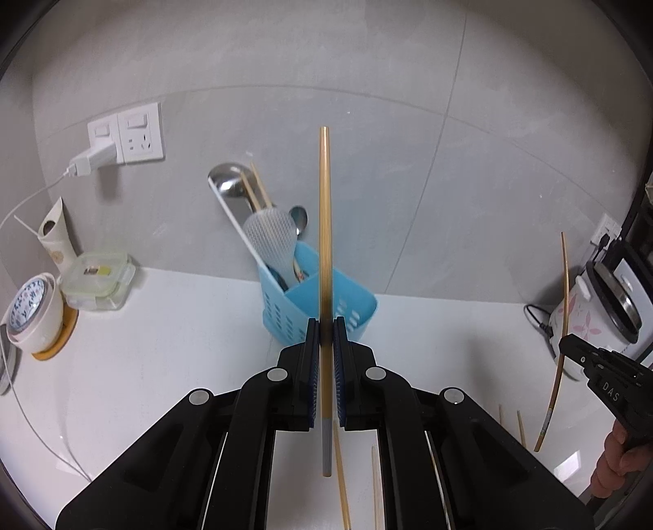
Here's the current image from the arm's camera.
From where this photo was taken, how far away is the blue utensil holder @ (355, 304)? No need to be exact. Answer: About 32 centimeters.
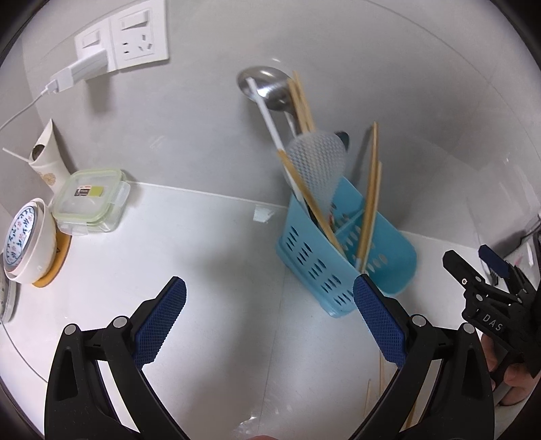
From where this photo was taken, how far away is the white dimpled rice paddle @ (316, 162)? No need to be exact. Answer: About 19 centimeters.
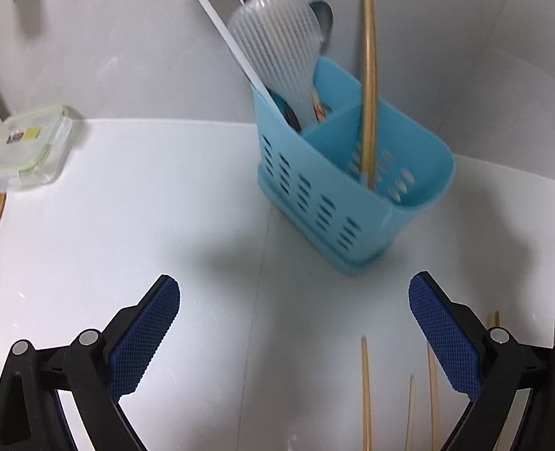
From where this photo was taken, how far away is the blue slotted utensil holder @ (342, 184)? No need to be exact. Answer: About 17 centimeters.
